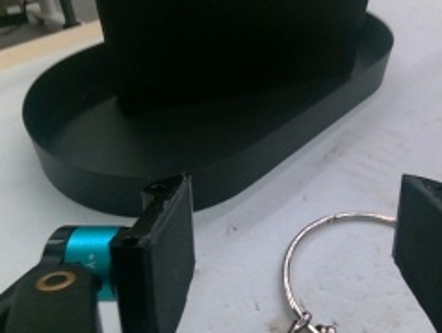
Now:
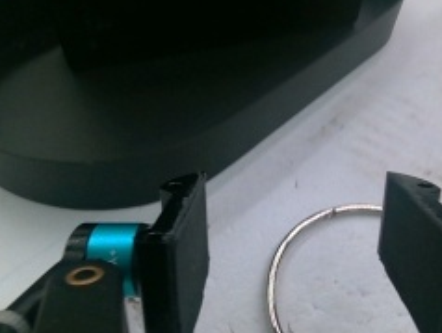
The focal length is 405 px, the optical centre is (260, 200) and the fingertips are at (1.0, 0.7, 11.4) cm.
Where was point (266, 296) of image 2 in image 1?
[282, 279]
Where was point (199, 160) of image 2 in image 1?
[227, 179]
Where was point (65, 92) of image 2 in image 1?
[119, 130]
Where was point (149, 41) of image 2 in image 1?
[184, 91]
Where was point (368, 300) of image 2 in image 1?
[363, 283]
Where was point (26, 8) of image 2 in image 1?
[91, 66]
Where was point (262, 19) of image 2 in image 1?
[275, 71]
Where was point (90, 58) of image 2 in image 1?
[139, 104]
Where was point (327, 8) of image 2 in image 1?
[328, 61]
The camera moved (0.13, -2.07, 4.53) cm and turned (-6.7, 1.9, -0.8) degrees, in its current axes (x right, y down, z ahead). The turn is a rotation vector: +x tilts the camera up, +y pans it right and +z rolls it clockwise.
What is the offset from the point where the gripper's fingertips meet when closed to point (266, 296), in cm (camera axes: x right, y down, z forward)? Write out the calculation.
Match in image 1: (282, 279)
Lens distortion: small
With the camera's turn undone = (282, 279) rotated by (6.7, -1.9, 0.8) degrees = (268, 231)
Shift in y = 231 - 296 = -65 px
Pixels from centre = 231 - 200 = 31 px
Depth = (focal length * move down - pixels from centre * move ahead) / shift = (405 * (-2.07) - 31 * 4.53) / (-65) = (-838.35 - 140.43) / (-65) = -978.78 / (-65) = 15.1 cm
Right of the camera = (x - centre x) * depth / focal length = (266 - 260) * 15.1 / 405 = 0.2 cm
Down from the camera = (y - centre y) * depth / focal length = (296 - 200) * 15.1 / 405 = 3.6 cm
From the fingertips = (right, down, depth) - fingertips = (0.2, 3.6, 15.1) - (1.0, 0.7, 11.4) = (-0.8, 2.9, 3.7) cm
Between the fingers? no
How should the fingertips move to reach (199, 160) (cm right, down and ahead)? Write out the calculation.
Match in image 1: (227, 179)
Lens distortion: small
With the camera's turn undone = (227, 179) rotated by (6.7, -1.9, 0.8) degrees = (214, 130)
Shift in y = 130 - 160 = -30 px
Pixels from centre = 130 - 200 = -70 px
Depth = (focal length * move down - pixels from centre * move ahead) / shift = (405 * (-2.07) - (-70) * 4.53) / (-30) = (-838.35 - (-317.1)) / (-30) = -521.25 / (-30) = 17.4 cm
Right of the camera = (x - centre x) * depth / focal length = (199 - 260) * 17.4 / 405 = -2.6 cm
Down from the camera = (y - centre y) * depth / focal length = (160 - 200) * 17.4 / 405 = -1.7 cm
From the fingertips = (right, down, depth) - fingertips = (-2.6, -1.7, 17.4) - (1.0, 0.7, 11.4) = (-3.6, -2.4, 6.0) cm
Between the fingers? no
